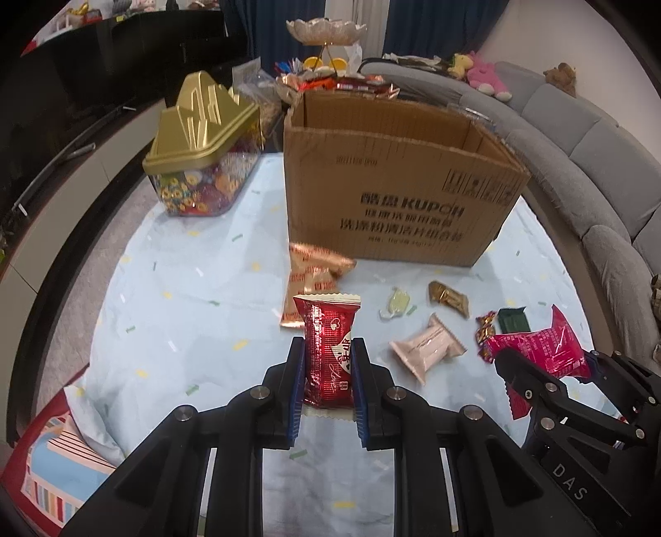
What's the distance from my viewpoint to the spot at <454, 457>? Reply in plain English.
The spot at <454, 457> sits 0.056 metres from the camera.
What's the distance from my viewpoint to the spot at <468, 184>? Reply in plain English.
The spot at <468, 184> sits 0.190 metres from the camera.
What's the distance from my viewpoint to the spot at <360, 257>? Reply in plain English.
The spot at <360, 257> sits 0.287 metres from the camera.
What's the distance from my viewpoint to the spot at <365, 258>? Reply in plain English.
The spot at <365, 258> sits 0.291 metres from the camera.
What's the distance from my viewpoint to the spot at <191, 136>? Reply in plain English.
The spot at <191, 136> sits 0.240 metres from the camera.
